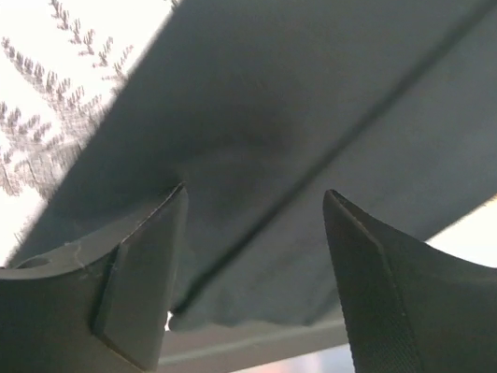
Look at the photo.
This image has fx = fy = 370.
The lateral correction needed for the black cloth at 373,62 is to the right.
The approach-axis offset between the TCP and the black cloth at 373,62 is 0.04 m.
